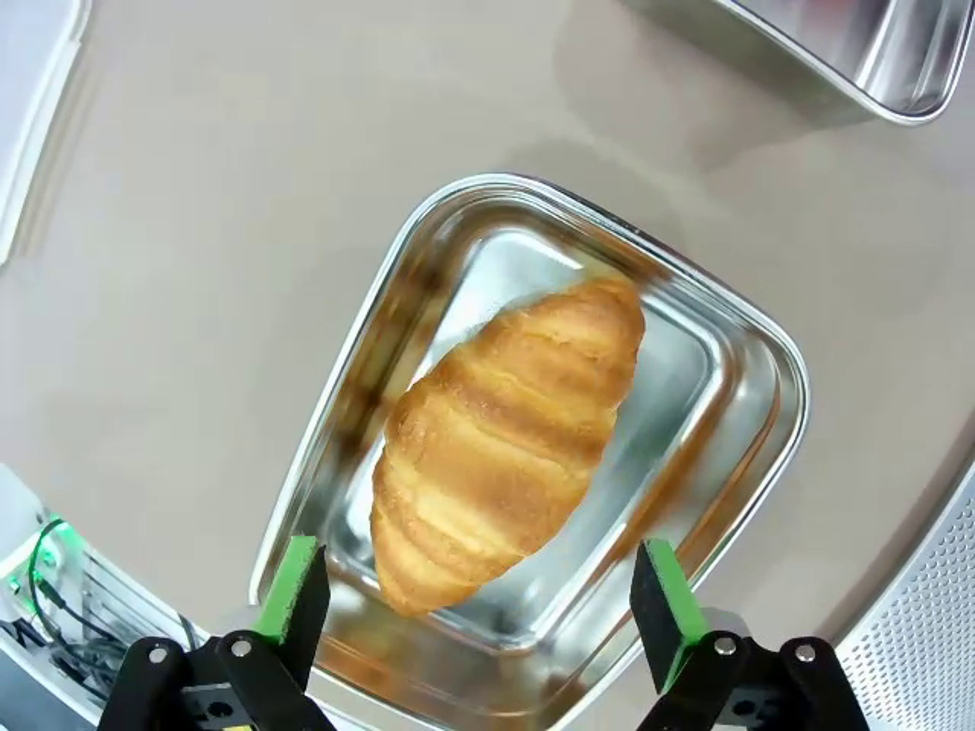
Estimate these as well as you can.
Q: Quick check: width of the golden croissant (m)?
A: 0.065
